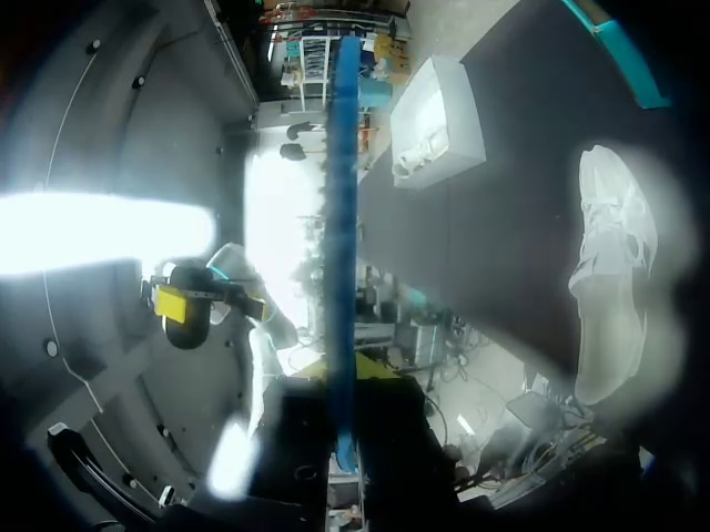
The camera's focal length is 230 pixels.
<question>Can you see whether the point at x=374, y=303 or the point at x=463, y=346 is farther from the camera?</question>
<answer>the point at x=374, y=303</answer>
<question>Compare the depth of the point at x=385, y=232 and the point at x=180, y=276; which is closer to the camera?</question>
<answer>the point at x=180, y=276</answer>
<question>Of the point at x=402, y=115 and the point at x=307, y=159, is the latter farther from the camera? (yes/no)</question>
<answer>yes</answer>
